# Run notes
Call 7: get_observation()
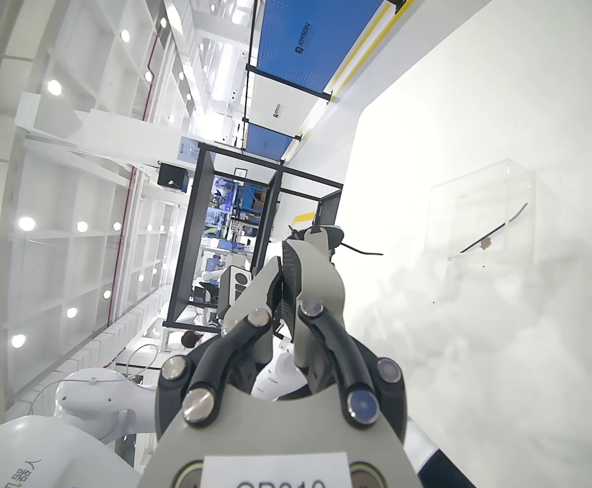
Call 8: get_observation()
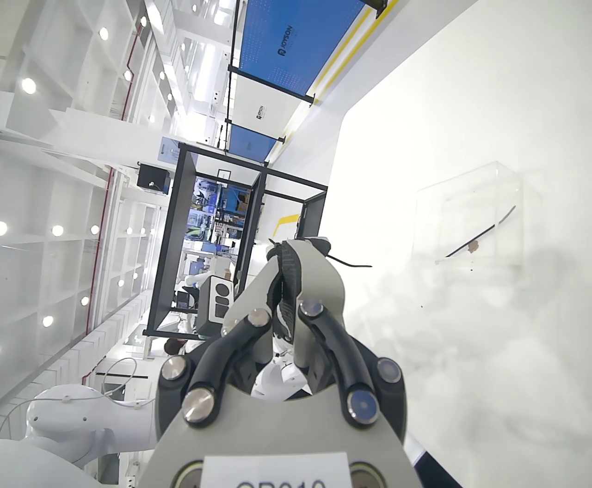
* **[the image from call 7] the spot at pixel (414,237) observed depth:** 0.36 m
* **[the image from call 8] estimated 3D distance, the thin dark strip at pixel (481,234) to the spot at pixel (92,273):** 5.09 m
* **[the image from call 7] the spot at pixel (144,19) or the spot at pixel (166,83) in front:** the spot at pixel (144,19)
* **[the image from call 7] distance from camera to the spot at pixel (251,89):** 3.48 m
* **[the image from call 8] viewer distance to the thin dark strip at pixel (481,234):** 0.24 m
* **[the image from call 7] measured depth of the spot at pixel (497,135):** 0.26 m
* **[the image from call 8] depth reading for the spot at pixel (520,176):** 0.21 m
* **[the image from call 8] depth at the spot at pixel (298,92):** 3.17 m
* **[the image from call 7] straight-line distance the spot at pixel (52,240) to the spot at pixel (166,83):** 2.99 m
